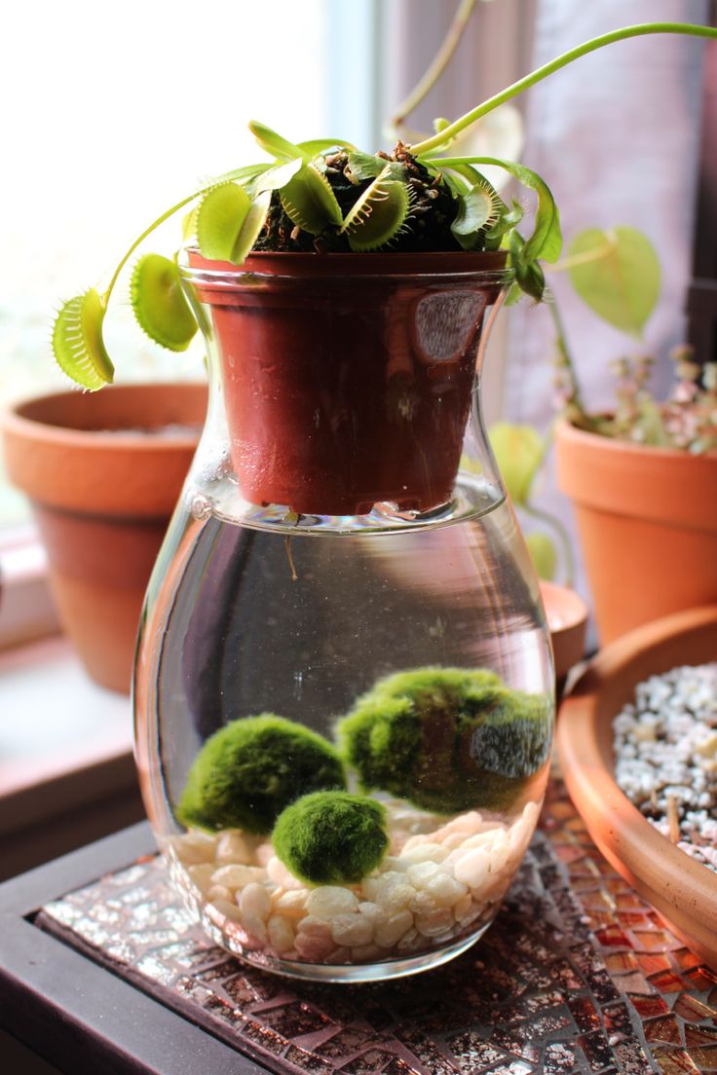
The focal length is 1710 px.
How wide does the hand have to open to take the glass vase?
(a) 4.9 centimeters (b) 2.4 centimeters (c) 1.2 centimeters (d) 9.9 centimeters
d
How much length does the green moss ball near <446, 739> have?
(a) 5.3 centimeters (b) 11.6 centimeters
a
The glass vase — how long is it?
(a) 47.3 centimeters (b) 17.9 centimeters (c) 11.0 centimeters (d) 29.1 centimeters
b
